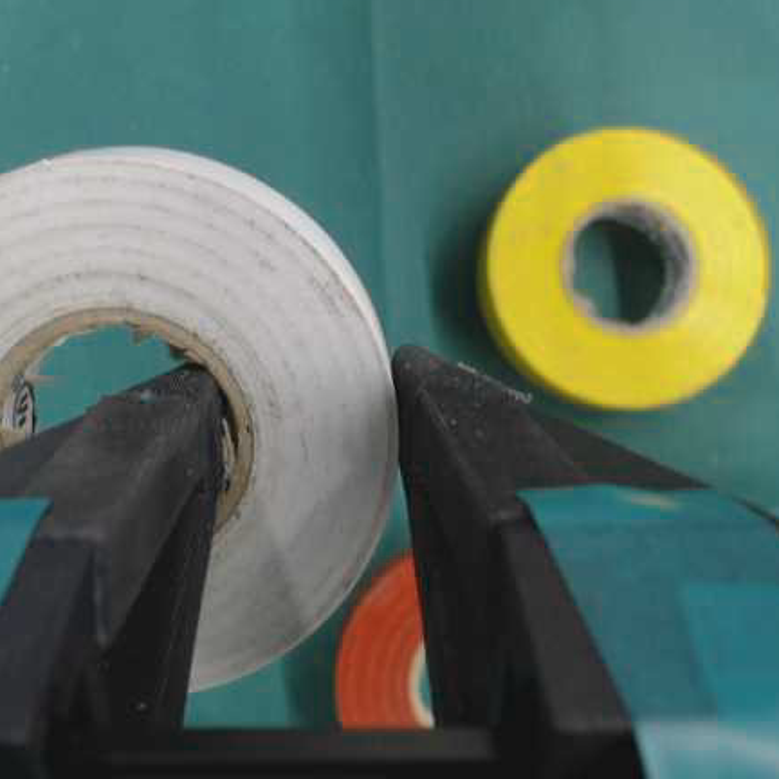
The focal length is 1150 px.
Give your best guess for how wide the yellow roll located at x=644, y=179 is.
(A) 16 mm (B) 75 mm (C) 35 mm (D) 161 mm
(B) 75 mm

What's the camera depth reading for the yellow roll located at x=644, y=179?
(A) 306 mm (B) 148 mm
(A) 306 mm

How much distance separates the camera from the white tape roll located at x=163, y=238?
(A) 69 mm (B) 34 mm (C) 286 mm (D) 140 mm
(D) 140 mm

